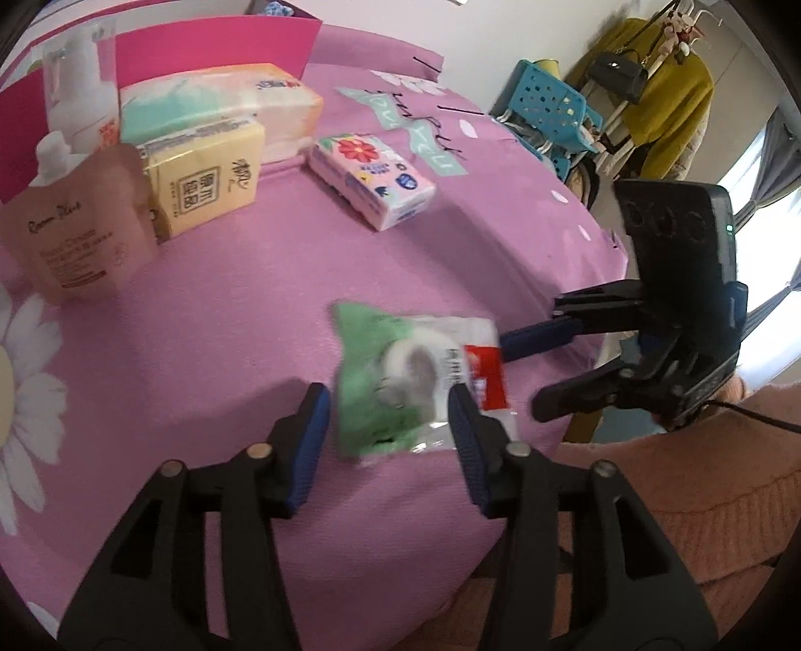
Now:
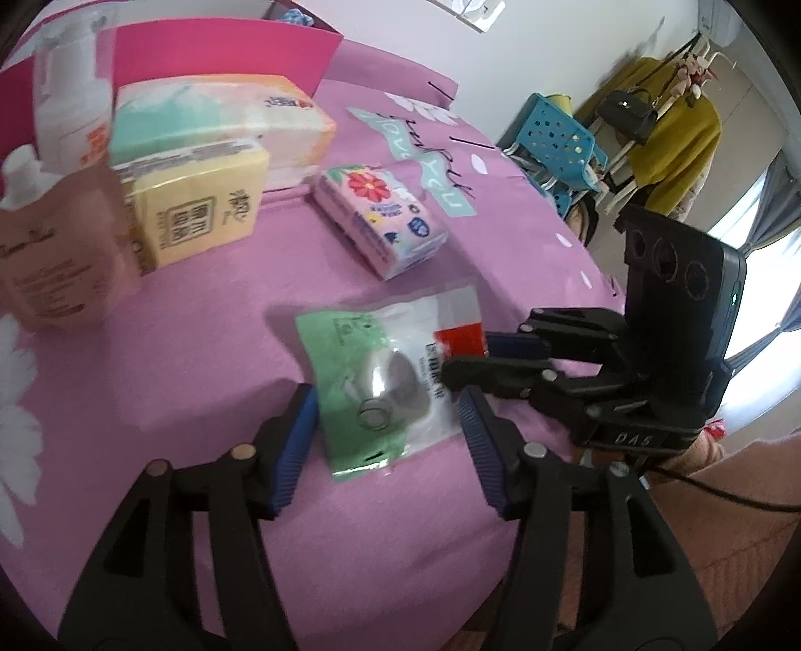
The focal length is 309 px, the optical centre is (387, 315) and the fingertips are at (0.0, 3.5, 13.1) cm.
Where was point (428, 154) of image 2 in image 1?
[416, 122]
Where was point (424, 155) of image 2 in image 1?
[412, 123]
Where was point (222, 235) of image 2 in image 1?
[227, 202]
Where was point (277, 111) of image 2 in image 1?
[268, 92]
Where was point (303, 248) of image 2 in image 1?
[303, 212]
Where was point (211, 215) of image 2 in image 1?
[216, 183]
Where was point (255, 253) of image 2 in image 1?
[259, 219]
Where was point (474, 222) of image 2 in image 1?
[466, 180]
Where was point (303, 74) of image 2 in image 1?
[289, 59]
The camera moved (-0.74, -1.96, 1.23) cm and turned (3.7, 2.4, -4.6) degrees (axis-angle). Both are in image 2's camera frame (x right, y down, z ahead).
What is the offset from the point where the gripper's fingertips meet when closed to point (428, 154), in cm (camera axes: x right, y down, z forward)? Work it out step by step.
Same point in image 1: (416, 122)
Lens distortion: too large to triangulate
Estimated depth ≈ 27.8 cm
Right of the camera ≈ 4.1 cm
Down from the camera ≈ -16.2 cm
From the fingertips = (right, down, depth) − fingertips = (4.1, -16.2, 27.8) − (0.0, 3.5, 13.1) = (4.1, -19.7, 14.7) cm
Would closing now pinch that exact spot? no
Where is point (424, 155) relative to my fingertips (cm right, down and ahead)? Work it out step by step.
Same point in image 1: (412, 123)
Lens distortion: too large to triangulate
Estimated depth ≈ 27.6 cm
Right of the camera ≈ 3.7 cm
Down from the camera ≈ -15.9 cm
From the fingertips = (right, down, depth) − fingertips = (3.7, -15.9, 27.6) − (0.0, 3.5, 13.1) = (3.7, -19.4, 14.5) cm
Would closing now pinch that exact spot? no
